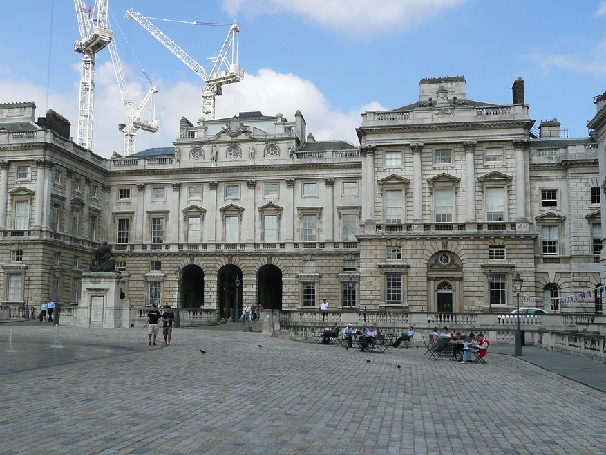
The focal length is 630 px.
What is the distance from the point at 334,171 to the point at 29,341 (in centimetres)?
3519

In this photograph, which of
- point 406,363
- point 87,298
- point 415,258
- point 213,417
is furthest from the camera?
point 415,258

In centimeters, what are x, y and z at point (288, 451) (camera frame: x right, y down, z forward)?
(-19, 298, 835)

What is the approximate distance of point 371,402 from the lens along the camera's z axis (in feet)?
42.0

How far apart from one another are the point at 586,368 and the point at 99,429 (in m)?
17.6

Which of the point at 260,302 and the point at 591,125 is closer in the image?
the point at 591,125

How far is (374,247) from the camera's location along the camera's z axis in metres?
48.8

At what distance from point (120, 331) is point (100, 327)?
2764 millimetres

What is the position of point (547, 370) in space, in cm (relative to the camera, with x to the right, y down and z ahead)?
(785, 462, 2081)

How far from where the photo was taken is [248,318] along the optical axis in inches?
1941

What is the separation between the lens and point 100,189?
60.2 metres

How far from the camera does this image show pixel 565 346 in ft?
97.8

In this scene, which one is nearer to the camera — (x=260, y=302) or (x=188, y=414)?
(x=188, y=414)

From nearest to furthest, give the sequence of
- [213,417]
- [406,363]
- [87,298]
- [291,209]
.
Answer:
[213,417] < [406,363] < [87,298] < [291,209]

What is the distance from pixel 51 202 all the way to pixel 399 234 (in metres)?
28.7

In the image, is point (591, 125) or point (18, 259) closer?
point (591, 125)

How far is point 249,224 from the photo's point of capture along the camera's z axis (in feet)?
191

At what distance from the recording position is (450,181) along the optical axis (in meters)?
49.2

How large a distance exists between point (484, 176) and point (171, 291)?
28904 millimetres

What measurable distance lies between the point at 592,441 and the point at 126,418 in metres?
7.23

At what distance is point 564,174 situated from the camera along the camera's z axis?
50.4m

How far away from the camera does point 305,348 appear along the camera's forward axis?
1116 inches

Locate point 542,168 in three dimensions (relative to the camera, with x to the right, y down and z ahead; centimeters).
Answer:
(1854, -457, 5043)
